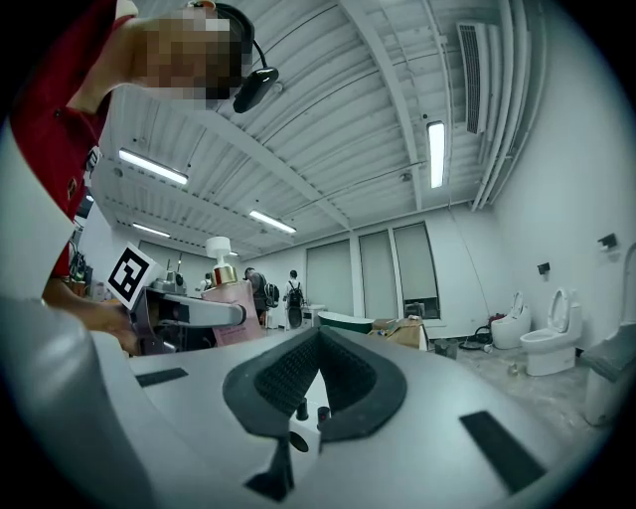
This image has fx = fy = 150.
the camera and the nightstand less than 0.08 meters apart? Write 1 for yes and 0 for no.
I can't see the nightstand here.

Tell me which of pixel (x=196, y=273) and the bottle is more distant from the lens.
Pixel (x=196, y=273).

